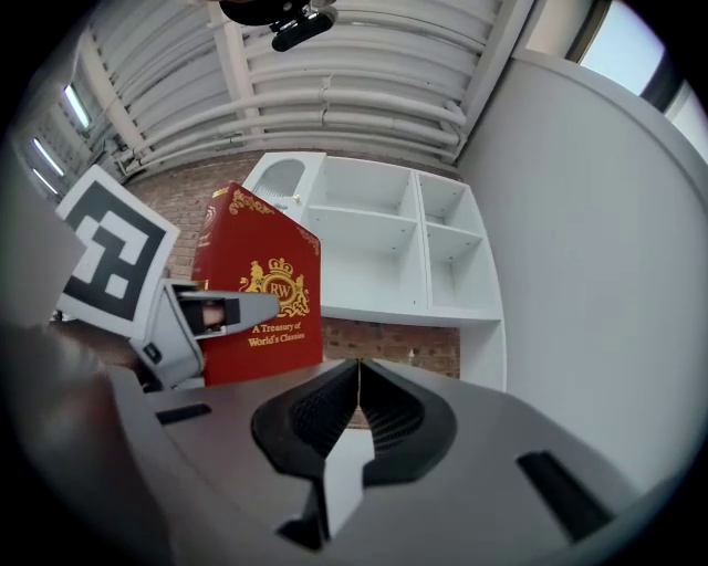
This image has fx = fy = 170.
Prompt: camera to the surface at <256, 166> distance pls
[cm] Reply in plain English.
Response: The z-distance from the camera to the surface at <256, 166> is 58 cm.

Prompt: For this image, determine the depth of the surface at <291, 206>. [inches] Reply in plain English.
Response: Looking through the camera, the surface at <291, 206> is about 20 in away.

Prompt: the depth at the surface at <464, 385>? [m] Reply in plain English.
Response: The surface at <464, 385> sits 0.07 m from the camera.

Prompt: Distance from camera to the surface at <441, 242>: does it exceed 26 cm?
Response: yes

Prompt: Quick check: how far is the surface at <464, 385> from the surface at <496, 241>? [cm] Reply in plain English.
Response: The surface at <464, 385> and the surface at <496, 241> sit about 110 cm from each other.

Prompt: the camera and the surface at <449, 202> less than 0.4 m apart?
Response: no

